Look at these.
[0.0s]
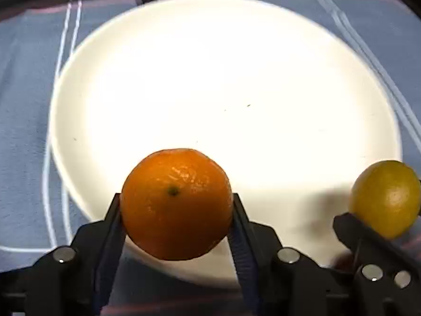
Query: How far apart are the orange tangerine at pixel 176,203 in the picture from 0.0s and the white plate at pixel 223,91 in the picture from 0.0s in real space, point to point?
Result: 14.9 cm
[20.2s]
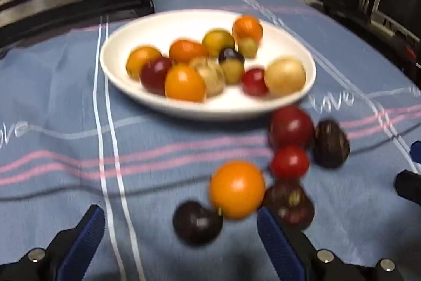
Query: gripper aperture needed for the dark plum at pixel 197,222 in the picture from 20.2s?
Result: 3.1 cm
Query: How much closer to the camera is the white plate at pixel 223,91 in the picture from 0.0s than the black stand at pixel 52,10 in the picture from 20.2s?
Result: 10.8 cm
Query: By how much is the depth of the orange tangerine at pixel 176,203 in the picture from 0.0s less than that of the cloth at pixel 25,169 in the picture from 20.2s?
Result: 8.1 cm
